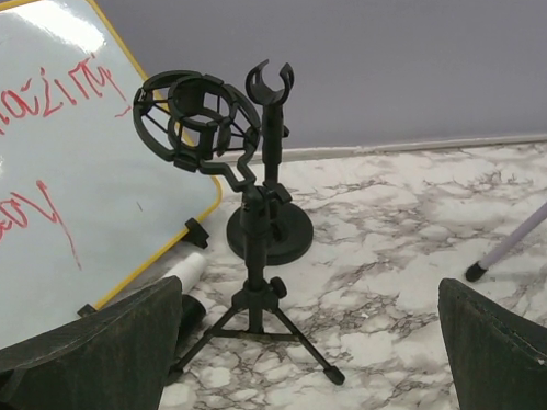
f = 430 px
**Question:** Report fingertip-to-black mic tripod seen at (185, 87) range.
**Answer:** 247 mm.

